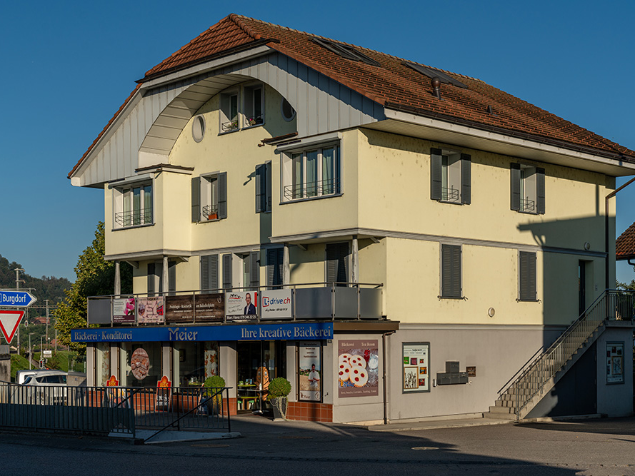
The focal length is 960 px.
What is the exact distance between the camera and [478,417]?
31033 millimetres

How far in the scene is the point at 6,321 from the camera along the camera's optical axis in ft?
77.1

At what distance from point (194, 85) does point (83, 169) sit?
7552 mm

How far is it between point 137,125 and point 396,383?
46.2ft

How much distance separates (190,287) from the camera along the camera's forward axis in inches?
1386

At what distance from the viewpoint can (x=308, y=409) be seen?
89.8ft

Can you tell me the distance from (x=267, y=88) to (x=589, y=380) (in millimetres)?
15096

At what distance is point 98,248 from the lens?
175ft

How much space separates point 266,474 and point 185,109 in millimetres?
21326

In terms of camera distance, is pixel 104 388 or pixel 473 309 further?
pixel 473 309

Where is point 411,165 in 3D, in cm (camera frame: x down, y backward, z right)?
(-221, -2956, 289)

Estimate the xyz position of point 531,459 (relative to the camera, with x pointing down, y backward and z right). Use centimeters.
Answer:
(413, -1794, 398)

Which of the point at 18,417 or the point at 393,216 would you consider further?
the point at 393,216

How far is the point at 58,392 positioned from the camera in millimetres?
22886

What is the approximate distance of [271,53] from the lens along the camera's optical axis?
30.2m

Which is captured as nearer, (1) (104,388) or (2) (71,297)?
(1) (104,388)

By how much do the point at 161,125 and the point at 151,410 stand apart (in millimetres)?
14739

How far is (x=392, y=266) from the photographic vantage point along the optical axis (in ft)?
94.3

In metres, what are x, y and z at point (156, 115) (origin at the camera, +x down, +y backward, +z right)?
(-4.36, -34.39, -5.76)

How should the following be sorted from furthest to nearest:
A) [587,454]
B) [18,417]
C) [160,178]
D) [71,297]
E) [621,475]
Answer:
[71,297], [160,178], [18,417], [587,454], [621,475]

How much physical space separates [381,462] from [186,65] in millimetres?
18403

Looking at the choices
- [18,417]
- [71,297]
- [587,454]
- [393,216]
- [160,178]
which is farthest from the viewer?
[71,297]

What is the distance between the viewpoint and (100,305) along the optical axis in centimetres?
3550
